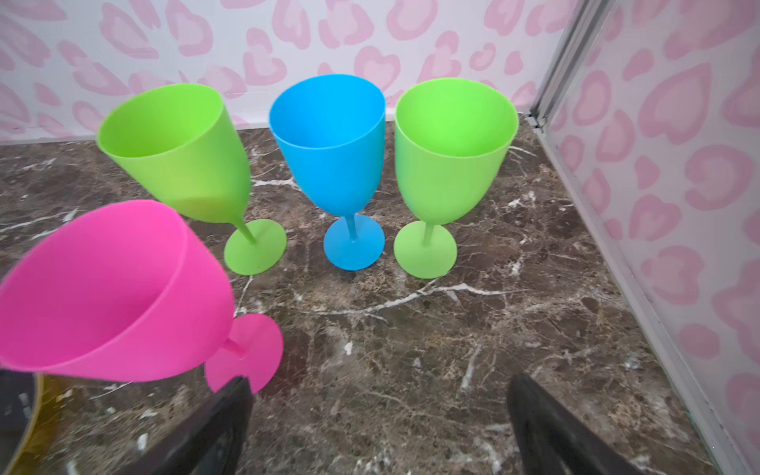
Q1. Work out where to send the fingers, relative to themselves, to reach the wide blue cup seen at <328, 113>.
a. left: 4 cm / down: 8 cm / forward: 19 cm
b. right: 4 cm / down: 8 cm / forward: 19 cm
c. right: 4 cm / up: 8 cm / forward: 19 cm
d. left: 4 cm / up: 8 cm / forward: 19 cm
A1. d

